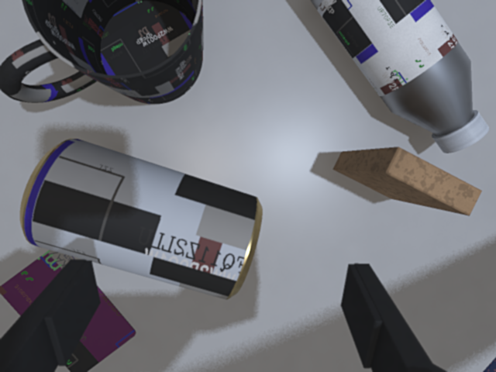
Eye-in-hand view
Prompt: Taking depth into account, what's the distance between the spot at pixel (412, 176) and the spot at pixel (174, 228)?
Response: 12.5cm

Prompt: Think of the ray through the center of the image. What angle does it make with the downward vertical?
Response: 7°

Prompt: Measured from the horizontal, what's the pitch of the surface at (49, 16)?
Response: 88°

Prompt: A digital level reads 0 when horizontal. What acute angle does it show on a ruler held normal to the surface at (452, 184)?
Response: 90°

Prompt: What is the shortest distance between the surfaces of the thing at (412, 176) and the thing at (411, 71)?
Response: 2.7cm

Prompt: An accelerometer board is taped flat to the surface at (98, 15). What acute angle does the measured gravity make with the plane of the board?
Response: 3°

